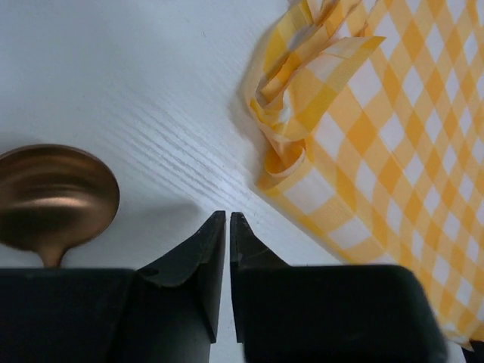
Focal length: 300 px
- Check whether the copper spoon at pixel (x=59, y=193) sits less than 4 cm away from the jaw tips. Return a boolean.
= False
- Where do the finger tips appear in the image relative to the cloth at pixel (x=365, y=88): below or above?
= Below
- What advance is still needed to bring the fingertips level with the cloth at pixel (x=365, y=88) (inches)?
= 4.2
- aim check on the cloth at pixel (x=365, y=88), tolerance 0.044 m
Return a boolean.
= False
